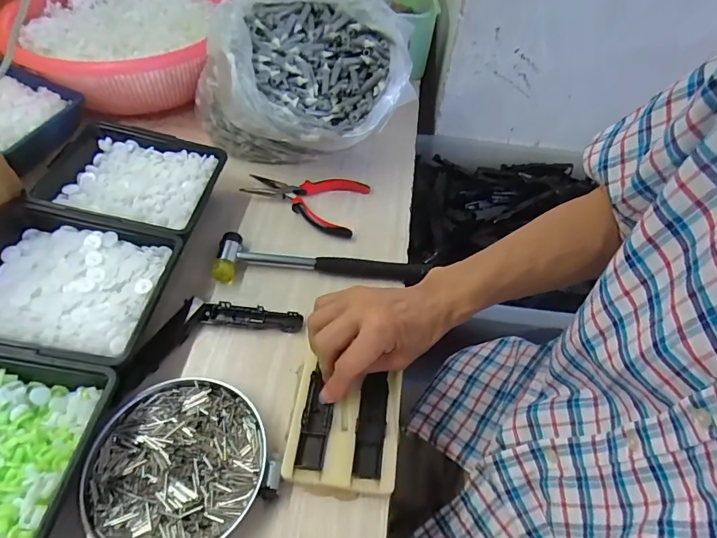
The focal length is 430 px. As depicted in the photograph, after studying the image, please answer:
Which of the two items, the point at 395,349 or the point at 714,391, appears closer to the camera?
the point at 714,391

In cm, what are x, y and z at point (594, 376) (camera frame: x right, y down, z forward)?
(19.8, 9.0, 36.2)

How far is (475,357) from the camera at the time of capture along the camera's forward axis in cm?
53.6

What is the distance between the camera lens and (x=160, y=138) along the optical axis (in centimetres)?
51.6

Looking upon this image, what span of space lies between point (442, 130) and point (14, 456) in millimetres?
698

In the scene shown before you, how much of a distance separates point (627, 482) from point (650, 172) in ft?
0.758

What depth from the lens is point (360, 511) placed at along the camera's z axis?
1.119ft

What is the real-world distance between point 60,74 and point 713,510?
778 mm

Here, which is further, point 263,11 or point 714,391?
point 263,11

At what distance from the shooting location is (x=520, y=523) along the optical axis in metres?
0.383

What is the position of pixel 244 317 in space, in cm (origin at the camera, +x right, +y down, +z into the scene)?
(-11.8, 5.0, 44.8)

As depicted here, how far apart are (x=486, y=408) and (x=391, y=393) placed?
16.1 cm

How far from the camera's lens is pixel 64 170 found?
1.539 feet

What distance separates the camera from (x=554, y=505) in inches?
14.23

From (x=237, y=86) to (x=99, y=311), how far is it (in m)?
0.291

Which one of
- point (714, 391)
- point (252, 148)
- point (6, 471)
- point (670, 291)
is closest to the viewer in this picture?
point (714, 391)

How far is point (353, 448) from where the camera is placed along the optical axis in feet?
1.156

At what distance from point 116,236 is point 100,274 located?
4.4 cm

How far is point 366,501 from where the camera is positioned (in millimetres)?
345

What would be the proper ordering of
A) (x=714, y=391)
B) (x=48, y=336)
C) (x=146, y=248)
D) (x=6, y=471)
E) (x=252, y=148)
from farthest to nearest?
1. (x=252, y=148)
2. (x=146, y=248)
3. (x=48, y=336)
4. (x=6, y=471)
5. (x=714, y=391)

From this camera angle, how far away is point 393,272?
19.04 inches

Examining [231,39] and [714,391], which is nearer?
[714,391]

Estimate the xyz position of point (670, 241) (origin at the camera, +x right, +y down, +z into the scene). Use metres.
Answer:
(0.202, -0.018, 0.279)
